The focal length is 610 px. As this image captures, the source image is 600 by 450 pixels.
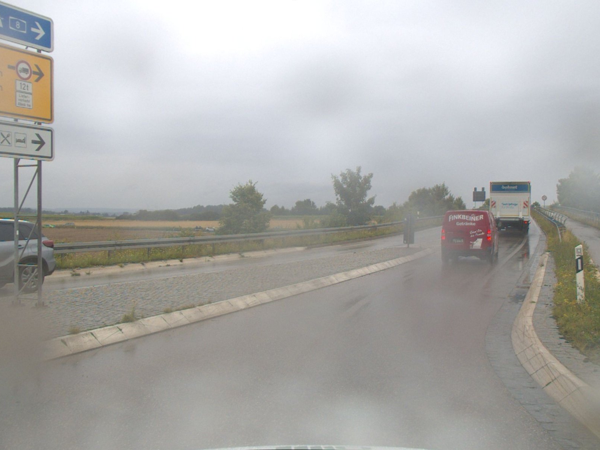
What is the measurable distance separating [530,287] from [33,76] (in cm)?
1232

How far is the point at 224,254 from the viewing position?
26.3 m

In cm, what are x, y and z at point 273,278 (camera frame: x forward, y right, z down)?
(1462, -64, 123)

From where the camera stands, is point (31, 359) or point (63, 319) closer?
point (31, 359)

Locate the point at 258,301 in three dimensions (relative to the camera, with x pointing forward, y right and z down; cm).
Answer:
(1153, -80, 139)

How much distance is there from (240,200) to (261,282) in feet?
80.9

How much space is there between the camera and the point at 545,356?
6856 millimetres

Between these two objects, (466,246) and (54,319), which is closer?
(54,319)

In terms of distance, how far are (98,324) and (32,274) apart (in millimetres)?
6123

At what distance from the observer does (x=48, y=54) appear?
30.0ft

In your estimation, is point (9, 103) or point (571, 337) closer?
point (571, 337)

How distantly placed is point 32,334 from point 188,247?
18.0 meters

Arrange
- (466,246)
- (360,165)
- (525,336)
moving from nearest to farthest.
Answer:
(525,336)
(466,246)
(360,165)

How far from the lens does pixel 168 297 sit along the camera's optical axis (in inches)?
436

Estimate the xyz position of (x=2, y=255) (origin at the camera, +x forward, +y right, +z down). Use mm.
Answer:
(12945, -6399, 630)

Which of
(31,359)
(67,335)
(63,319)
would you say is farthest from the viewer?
(63,319)

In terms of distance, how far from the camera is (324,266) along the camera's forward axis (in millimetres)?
18079

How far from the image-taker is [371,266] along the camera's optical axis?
19.0 metres

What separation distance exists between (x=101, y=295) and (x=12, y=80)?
13.1 feet

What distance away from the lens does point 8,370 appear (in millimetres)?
6315

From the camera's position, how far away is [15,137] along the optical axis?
28.9 feet

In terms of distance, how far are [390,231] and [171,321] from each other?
117 ft

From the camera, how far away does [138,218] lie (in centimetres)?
972
